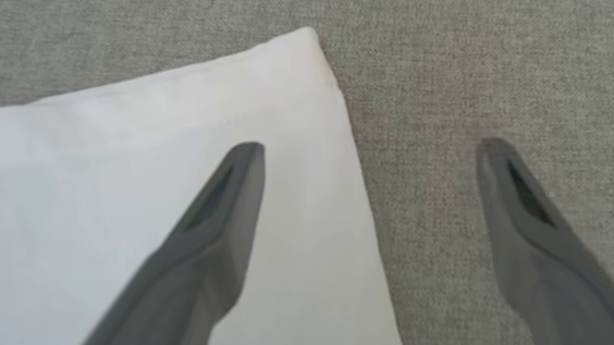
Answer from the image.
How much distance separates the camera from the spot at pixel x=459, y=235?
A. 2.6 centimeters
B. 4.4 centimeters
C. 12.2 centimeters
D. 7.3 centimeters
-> C.
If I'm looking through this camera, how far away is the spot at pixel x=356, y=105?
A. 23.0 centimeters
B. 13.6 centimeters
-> B.
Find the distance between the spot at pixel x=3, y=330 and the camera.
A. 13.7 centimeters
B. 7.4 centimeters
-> A.
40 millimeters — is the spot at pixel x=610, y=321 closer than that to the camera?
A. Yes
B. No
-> B.
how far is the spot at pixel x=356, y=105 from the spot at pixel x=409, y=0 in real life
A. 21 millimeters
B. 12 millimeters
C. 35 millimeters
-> C.
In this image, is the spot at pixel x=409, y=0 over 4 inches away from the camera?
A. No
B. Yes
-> B.
